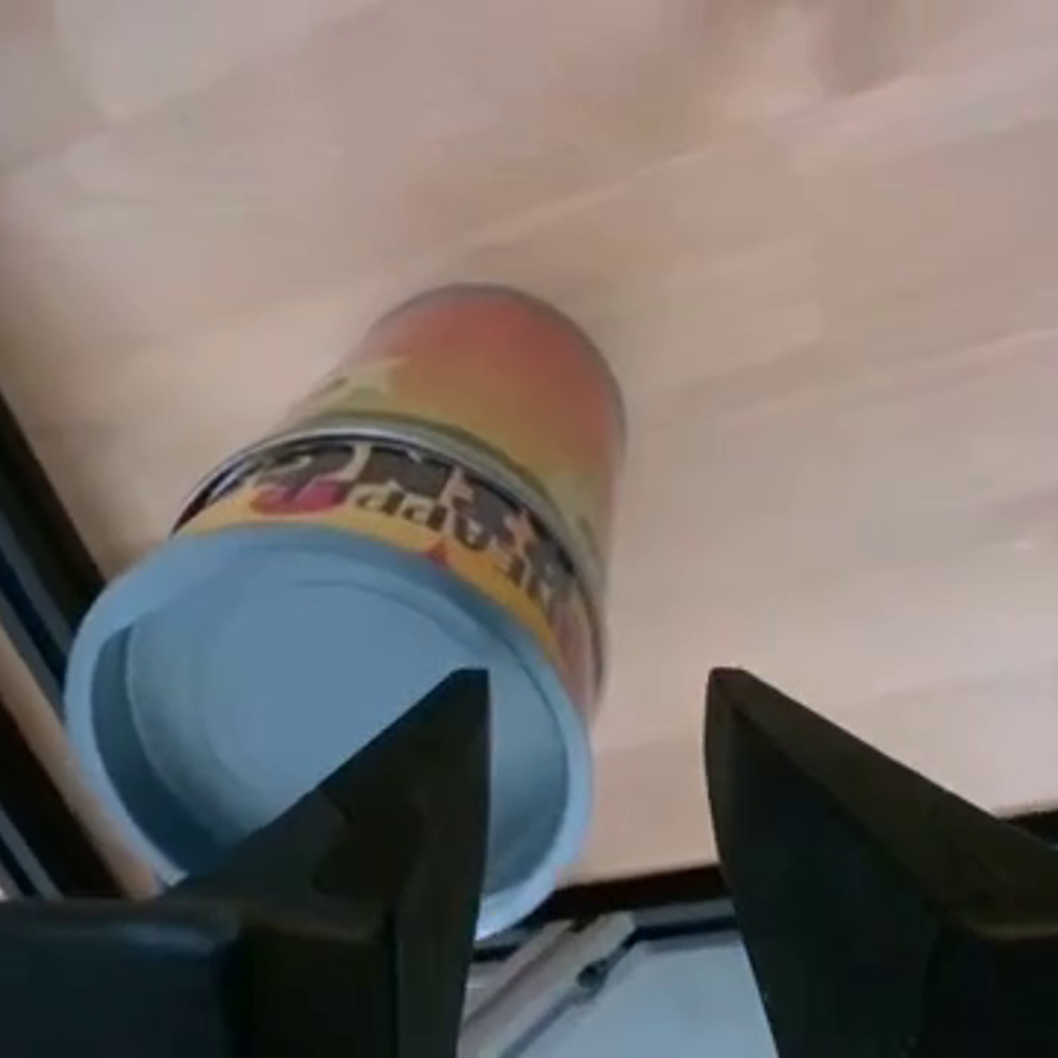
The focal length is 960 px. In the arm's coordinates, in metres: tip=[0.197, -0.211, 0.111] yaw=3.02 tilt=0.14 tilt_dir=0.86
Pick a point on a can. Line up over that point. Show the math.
Can: pixel (383, 559)
Where the gripper would land: (592, 647)
Offset right in the image ≈ -0.025 m
Offset up in the image ≈ 0.014 m
Image right, in the arm's axes = (cos(yaw), sin(yaw)) = (cos(3.02), sin(3.02)) = (-0.993, 0.121)
Image up, in the arm's axes = (-sin(yaw), cos(yaw)) = (-0.121, -0.993)
Move = offset right × image right + offset up × image up = -0.025 × (-0.993, 0.121) + 0.014 × (-0.121, -0.993) = (0.023, -0.017) m
New position = tip + move = (0.197, -0.211) + (0.023, -0.017) = (0.220, -0.228) m
Length of the move = √(0.023² + (-0.017)²) = 0.029 m
Lined up to begin with (within 0.02 m)? 0.029 ≥ 0.02, so no
